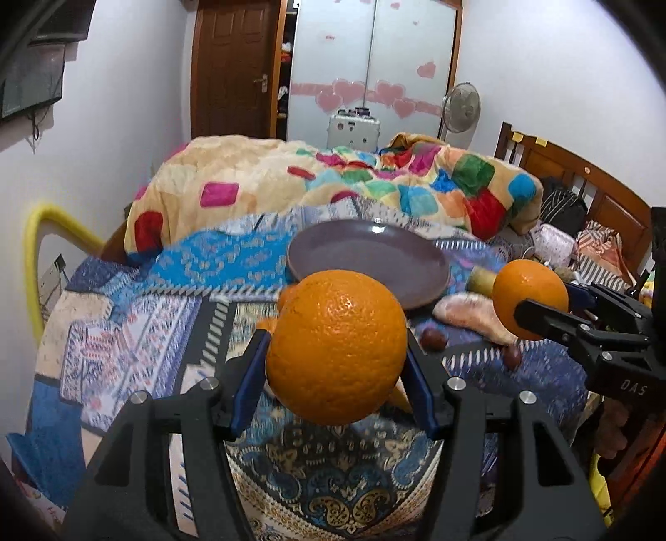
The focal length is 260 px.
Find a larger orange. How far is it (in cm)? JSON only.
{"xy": [338, 344], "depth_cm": 8.0}
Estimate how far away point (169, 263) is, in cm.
28.9
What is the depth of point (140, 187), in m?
1.41
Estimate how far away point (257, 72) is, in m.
1.88
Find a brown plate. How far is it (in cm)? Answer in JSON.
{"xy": [398, 258], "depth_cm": 32.6}
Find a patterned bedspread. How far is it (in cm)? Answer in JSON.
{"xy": [220, 179], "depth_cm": 57.3}
